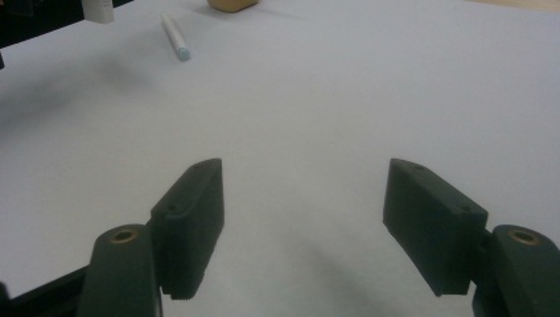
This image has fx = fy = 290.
farther target (the point at (539, 20), the point at (307, 172)) - The point at (539, 20).
which farther the point at (333, 268) vs the point at (193, 115) - The point at (193, 115).
depth offset the point at (227, 169) relative to the point at (532, 245) - 5.3 inches.
depth of the point at (106, 163) - 8.5 inches.
real distance the point at (539, 20) to the point at (106, 163) - 16.0 inches.
measured distance the point at (307, 172) to the point at (227, 169) - 2.1 inches.
